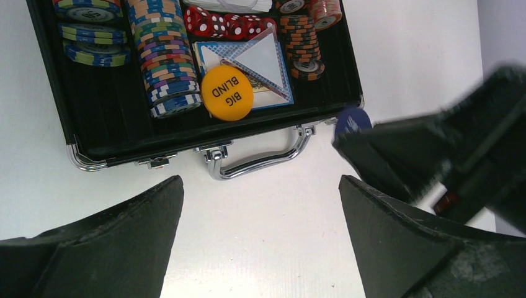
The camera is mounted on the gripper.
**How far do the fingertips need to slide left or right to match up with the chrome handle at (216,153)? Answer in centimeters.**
3.8 cm left

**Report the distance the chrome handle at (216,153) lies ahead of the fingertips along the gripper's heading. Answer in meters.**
0.058 m

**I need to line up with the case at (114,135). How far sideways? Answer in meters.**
0.111 m left

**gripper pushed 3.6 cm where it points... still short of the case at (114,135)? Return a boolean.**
true

